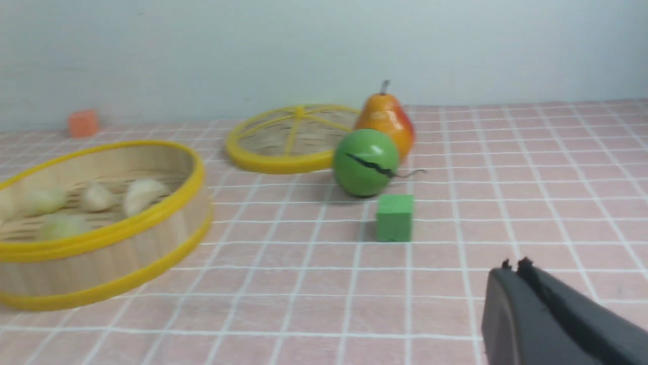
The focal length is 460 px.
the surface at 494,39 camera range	708 mm
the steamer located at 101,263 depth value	399 mm
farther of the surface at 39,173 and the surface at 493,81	the surface at 493,81
